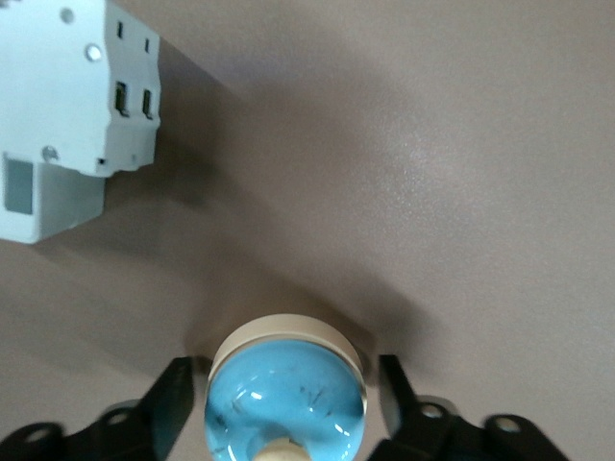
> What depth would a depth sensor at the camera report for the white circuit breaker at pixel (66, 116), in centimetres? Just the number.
9.4
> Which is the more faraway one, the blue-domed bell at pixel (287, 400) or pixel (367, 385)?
pixel (367, 385)
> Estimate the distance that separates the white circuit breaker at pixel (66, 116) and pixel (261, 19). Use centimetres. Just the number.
6.6
